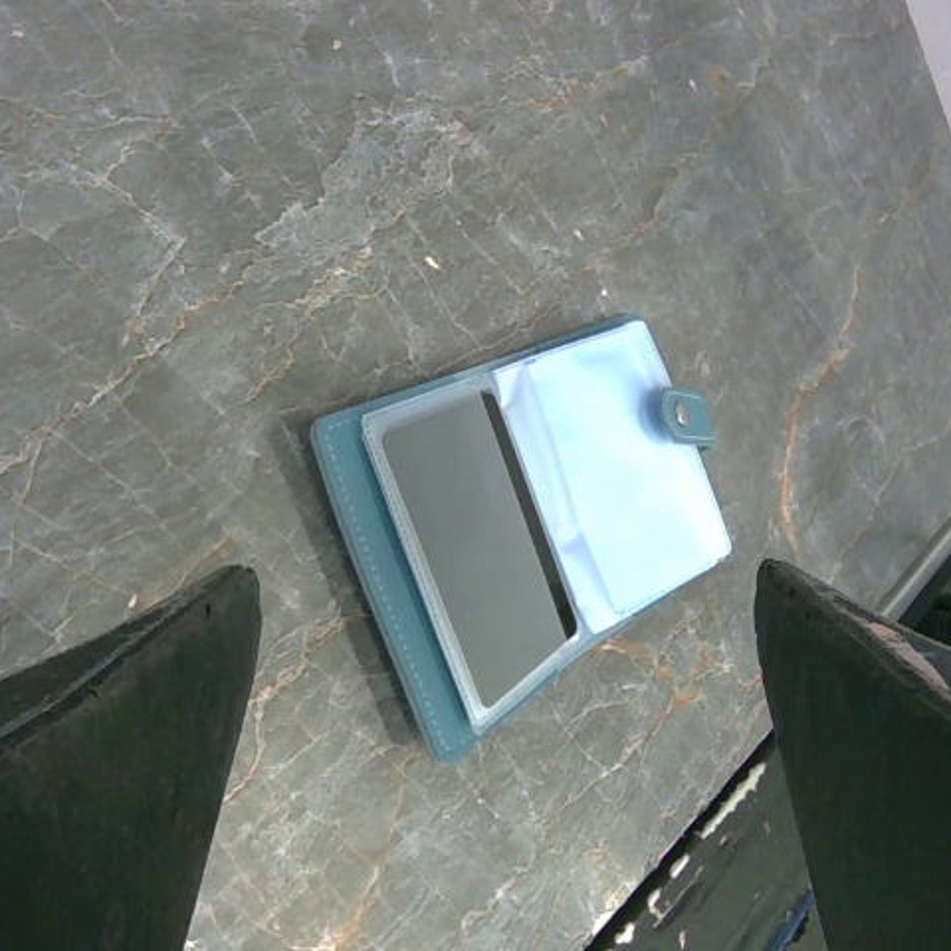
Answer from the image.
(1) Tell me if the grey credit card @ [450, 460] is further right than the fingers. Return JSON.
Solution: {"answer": false}
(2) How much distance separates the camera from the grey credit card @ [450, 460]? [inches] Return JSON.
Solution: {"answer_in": 10.3}
